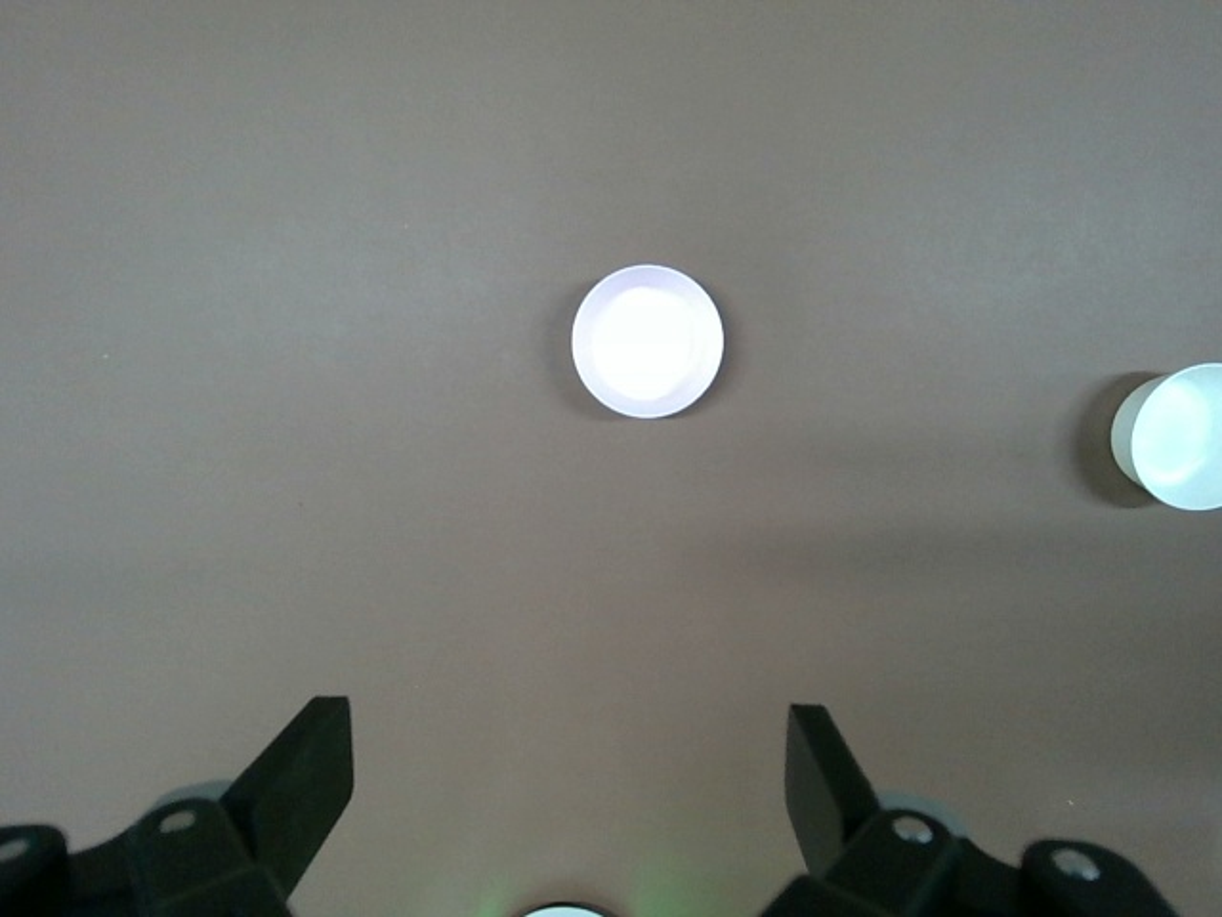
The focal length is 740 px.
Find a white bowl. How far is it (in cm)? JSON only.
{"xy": [1175, 436], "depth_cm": 60.1}
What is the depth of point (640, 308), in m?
0.624
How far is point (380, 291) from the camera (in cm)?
62.9
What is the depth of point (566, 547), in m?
0.657
